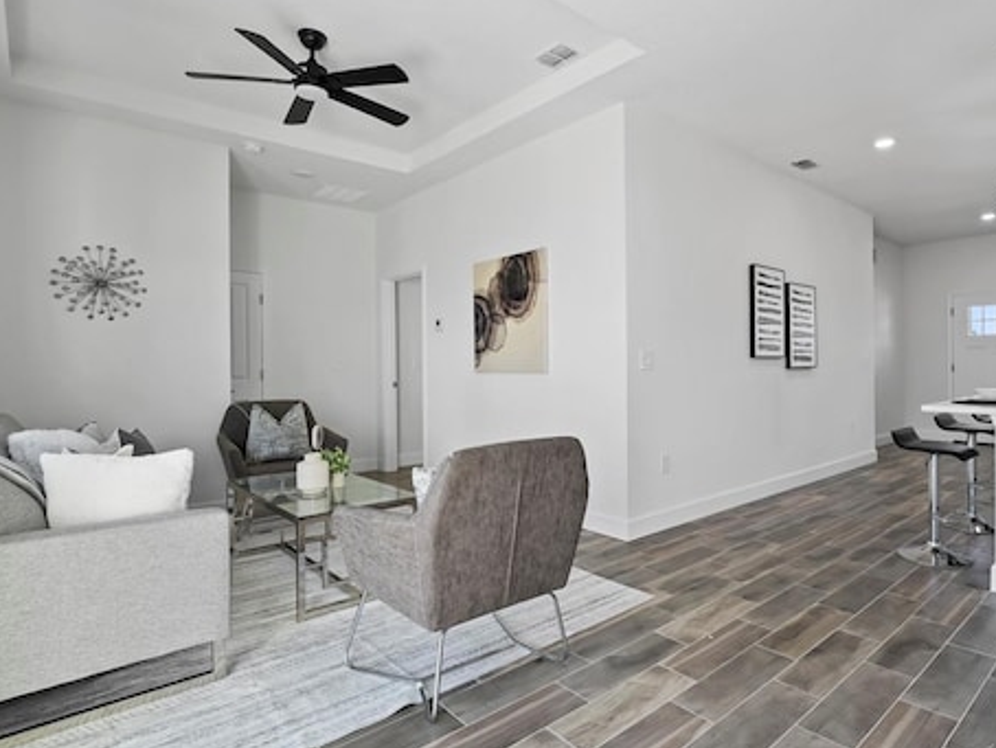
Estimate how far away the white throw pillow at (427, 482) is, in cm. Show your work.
Edge pixels: (442, 461), (417, 506)
Actual size ≈ 21.1 cm
Size in the image = sqrt((442 - 417)^2 + (506 - 461)^2) = 51 px
Focal length ≈ 600 px
Distance from the camera = focal length * actual size / size in the image = 600 * 21.1 / 51 = 248.2 cm
